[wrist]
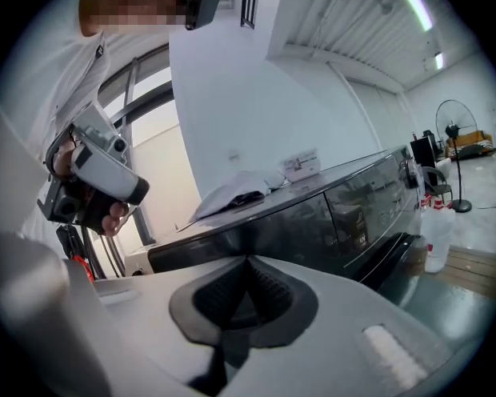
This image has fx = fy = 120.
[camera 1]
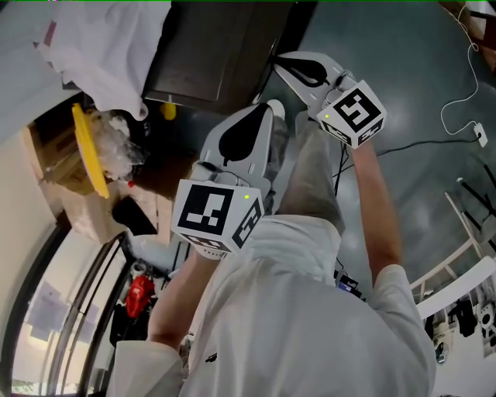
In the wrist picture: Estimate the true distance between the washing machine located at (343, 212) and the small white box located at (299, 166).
32.7 centimetres
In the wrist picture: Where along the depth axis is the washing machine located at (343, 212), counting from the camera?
11.0 centimetres
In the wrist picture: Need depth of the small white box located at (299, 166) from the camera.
40.0 centimetres
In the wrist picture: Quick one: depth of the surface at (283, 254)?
10.8 centimetres
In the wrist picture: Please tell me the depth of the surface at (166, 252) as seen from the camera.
10.5 centimetres
